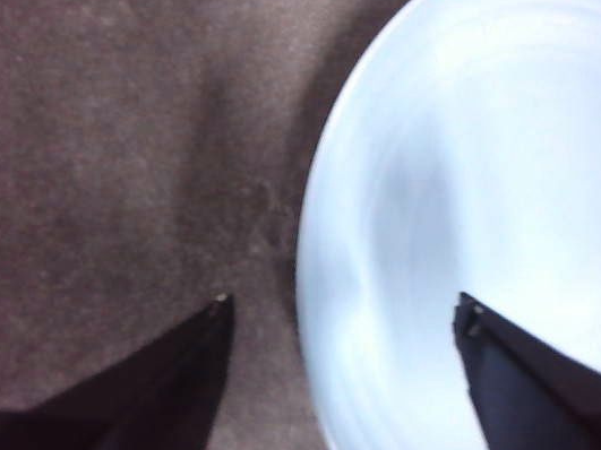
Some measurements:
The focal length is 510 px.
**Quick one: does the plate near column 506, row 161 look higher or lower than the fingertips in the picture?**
The plate near column 506, row 161 is higher in the picture.

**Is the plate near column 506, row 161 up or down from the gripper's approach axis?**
Move up.

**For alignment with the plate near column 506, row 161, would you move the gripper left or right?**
Right for the plate near column 506, row 161.

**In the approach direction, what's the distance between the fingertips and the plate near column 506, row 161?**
About 50 mm, forward only.

